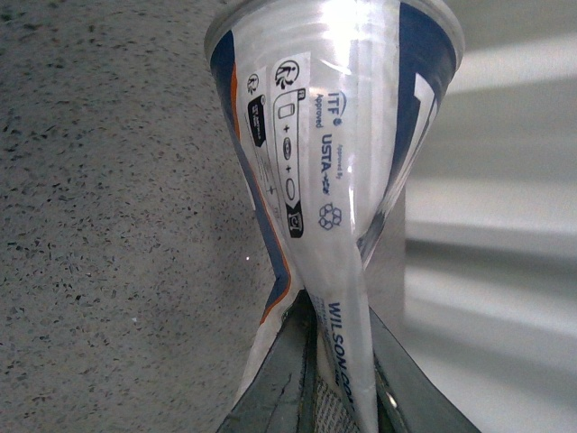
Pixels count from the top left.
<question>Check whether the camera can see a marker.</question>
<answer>No.</answer>
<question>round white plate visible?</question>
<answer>No.</answer>
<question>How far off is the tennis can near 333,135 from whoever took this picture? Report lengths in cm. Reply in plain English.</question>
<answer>In this image, the depth of the tennis can near 333,135 is roughly 6.7 centimetres.</answer>
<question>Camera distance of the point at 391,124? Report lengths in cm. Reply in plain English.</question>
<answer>Looking through the camera, the point at 391,124 is about 7.2 centimetres away.</answer>
